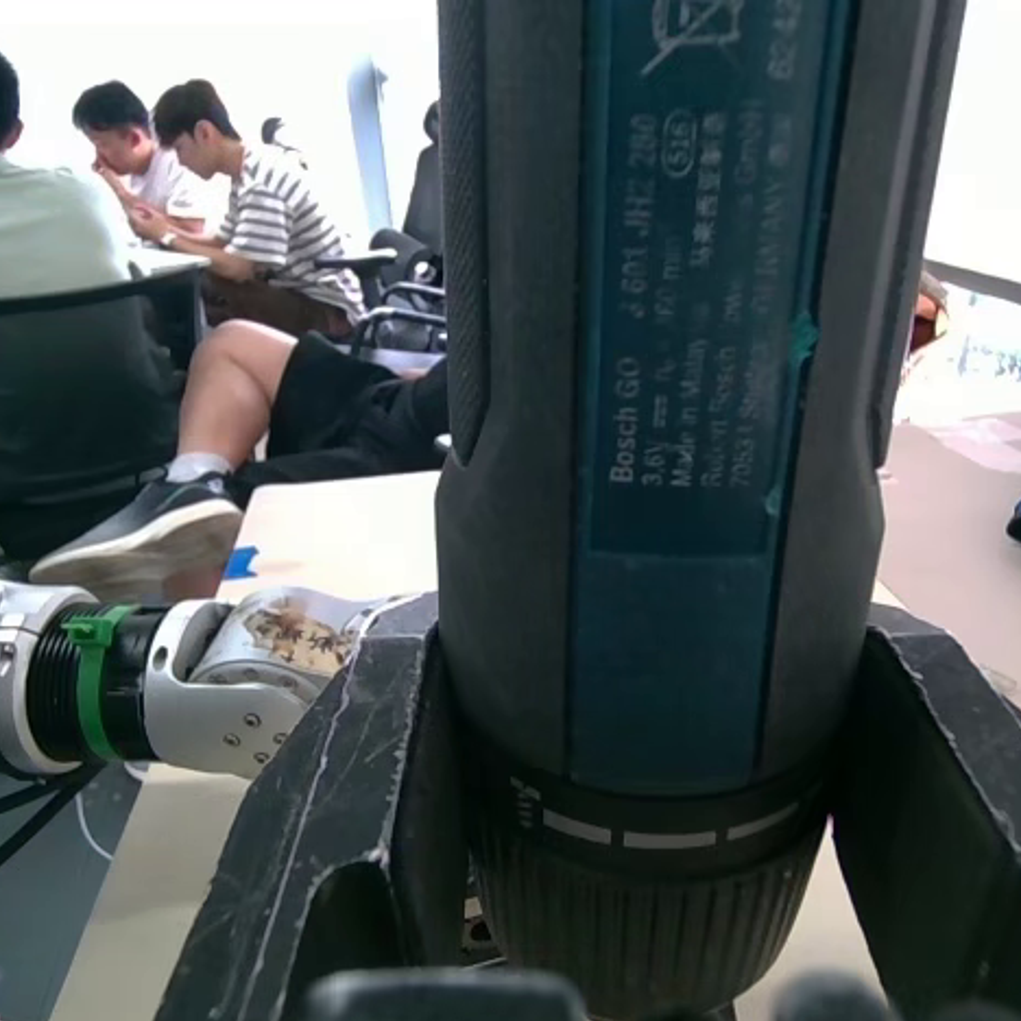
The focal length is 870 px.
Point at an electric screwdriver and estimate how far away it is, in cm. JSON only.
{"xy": [681, 260], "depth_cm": 5.7}
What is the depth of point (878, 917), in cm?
7.4
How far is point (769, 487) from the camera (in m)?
0.06
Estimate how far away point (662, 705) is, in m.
0.07
